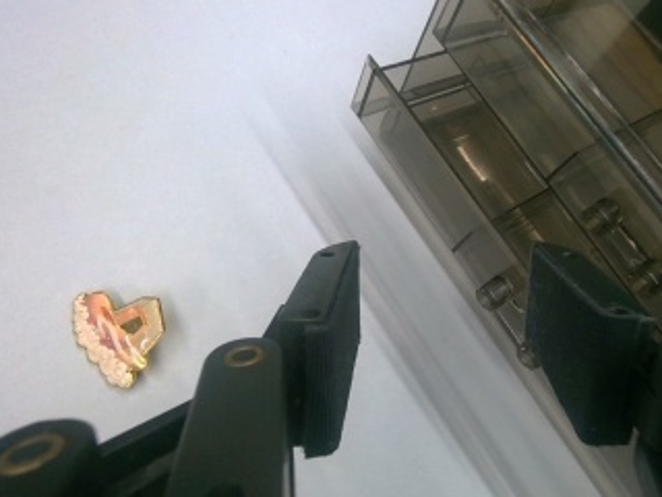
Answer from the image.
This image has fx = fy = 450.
- Report the depth value at the trinket.
- 6.3 inches
- Determine whether the trinket is narrower than 2 inches.
- yep
